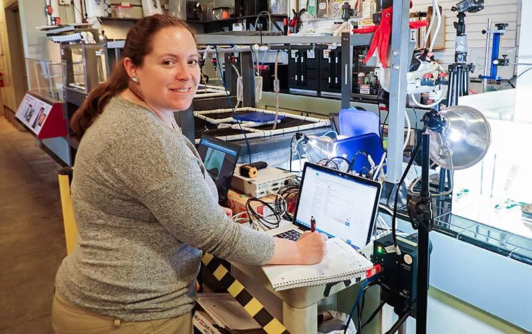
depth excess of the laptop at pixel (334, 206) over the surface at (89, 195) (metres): 0.41
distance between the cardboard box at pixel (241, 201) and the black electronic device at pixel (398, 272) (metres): 0.80
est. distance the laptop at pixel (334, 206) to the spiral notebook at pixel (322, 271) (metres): 0.35
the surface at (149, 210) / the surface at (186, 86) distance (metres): 0.35
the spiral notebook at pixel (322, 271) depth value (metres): 1.92
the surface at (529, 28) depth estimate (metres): 2.85
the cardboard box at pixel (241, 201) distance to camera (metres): 2.60
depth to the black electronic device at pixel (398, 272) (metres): 1.97
